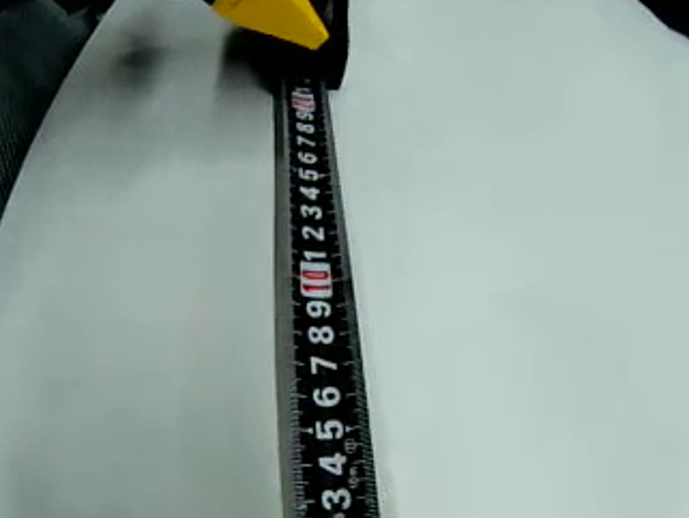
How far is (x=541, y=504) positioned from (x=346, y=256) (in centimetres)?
10.6

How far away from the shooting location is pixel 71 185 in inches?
7.42

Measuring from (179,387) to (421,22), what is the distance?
24.3cm

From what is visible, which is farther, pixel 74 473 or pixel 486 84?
pixel 486 84

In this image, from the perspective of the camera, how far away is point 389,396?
0.455 feet

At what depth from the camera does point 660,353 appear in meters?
0.146

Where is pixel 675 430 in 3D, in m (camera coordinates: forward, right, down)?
(0.130, 0.127, 0.058)

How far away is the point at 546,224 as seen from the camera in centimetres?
17.5

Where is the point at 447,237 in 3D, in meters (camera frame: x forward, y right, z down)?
(0.170, 0.039, -0.009)

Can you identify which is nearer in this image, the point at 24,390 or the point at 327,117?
the point at 24,390

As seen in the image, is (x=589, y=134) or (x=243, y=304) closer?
(x=243, y=304)

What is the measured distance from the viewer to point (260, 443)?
0.427 feet

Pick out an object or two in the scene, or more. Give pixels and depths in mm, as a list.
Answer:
- blade (323, 340): 135 mm

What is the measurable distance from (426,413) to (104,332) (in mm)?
118

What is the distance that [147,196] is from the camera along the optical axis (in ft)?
0.597

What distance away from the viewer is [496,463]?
0.127 m

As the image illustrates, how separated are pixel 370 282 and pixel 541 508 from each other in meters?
0.096

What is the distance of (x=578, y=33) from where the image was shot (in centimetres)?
26.4
